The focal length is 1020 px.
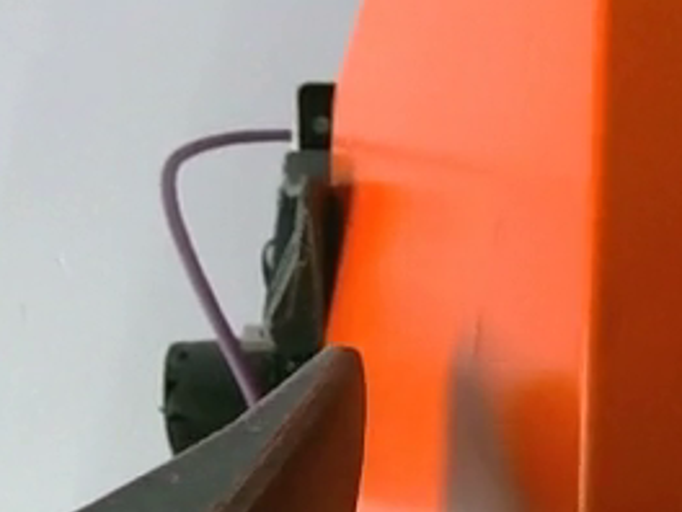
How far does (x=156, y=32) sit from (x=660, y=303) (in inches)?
31.69

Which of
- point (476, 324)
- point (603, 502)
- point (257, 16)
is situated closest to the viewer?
point (603, 502)

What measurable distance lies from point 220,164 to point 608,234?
2.548 feet

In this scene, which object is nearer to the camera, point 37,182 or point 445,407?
point 445,407

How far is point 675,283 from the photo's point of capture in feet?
0.28

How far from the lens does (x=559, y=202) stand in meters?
0.10

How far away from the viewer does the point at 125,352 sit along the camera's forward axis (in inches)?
33.68

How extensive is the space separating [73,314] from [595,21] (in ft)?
2.62

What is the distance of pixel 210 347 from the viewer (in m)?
0.50

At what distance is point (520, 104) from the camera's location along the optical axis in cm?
11.8

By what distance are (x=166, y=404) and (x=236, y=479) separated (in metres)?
0.41

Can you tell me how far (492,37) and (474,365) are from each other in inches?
1.88

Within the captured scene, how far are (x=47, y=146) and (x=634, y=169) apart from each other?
31.89 inches

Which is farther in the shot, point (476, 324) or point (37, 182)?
point (37, 182)

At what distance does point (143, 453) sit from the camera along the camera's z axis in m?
0.85

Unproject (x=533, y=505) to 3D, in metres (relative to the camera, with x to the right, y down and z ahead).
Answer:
(0.018, 0.023, 0.091)

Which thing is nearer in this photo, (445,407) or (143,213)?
(445,407)

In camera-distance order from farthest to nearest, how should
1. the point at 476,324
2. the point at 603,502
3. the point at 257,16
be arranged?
the point at 257,16
the point at 476,324
the point at 603,502

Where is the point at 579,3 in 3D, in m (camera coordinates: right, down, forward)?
(0.024, -0.026, 0.100)

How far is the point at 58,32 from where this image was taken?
850 mm

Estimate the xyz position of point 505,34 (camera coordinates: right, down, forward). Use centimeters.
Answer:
(2.2, -3.0, 13.3)

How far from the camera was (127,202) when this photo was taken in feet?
2.80

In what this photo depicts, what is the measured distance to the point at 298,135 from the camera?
0.49 metres
